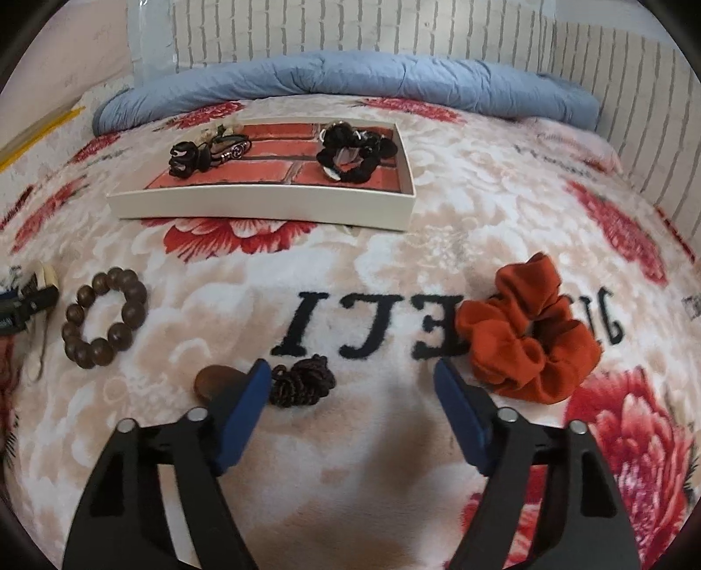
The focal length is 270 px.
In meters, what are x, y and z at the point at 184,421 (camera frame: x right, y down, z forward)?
(-0.051, 0.041, 0.064)

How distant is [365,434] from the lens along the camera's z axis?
110 mm

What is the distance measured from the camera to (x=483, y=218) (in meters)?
0.232

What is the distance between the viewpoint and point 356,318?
158 mm

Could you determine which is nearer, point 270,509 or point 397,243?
point 270,509

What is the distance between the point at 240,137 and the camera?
0.321 metres

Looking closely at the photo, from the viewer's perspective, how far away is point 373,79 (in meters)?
0.615

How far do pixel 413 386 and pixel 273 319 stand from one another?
0.290 ft

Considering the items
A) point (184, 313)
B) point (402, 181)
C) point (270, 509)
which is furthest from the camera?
point (402, 181)

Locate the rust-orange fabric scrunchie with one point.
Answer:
(525,333)

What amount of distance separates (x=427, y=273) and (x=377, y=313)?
2.05 inches

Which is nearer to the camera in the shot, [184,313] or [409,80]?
[184,313]

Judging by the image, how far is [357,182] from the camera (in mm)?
266

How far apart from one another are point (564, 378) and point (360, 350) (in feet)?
0.366

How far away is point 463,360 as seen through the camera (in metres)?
0.139

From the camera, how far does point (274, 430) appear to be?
0.356ft

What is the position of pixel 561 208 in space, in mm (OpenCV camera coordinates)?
(284, -107, 273)

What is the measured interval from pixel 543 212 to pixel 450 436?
287 mm
